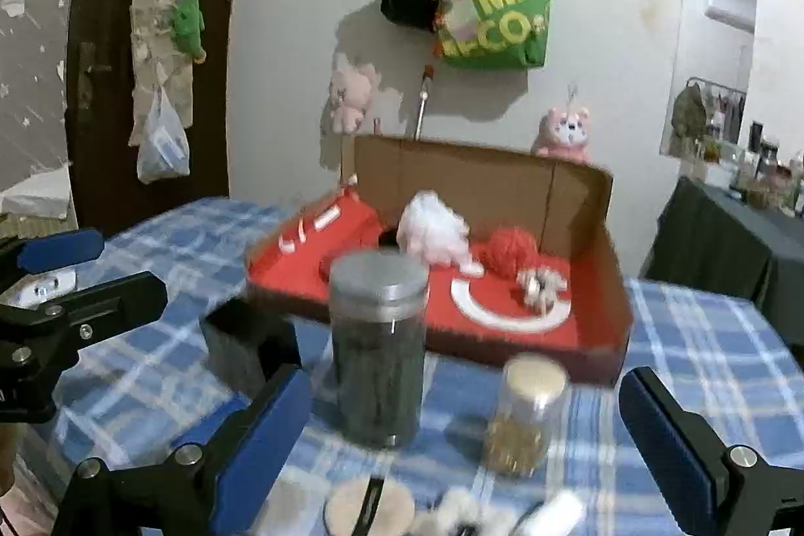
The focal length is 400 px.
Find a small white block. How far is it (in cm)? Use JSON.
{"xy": [552, 524], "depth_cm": 18.5}
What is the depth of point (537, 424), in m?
0.216
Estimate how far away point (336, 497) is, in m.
0.202
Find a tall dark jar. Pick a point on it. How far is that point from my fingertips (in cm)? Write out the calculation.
Where the fingertips would meet: at (466, 369), depth ≈ 12.9 cm
Tall dark jar: at (379, 351), depth ≈ 21.2 cm
Forward = object depth - fingertip depth = 21.2 - 12.9 = 8.3 cm
Right of the fingertips ≈ -4.7 cm
Down from the fingertips ≈ 1.4 cm
Distance = sqrt(forward^2 + right^2 + down^2) = sqrt(8.3^2 + (-4.7)^2 + 1.4^2) = 9.6 cm
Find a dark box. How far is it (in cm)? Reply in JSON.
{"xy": [238, 351], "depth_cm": 24.1}
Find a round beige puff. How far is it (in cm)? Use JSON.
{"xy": [369, 514], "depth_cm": 19.0}
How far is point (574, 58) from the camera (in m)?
1.166
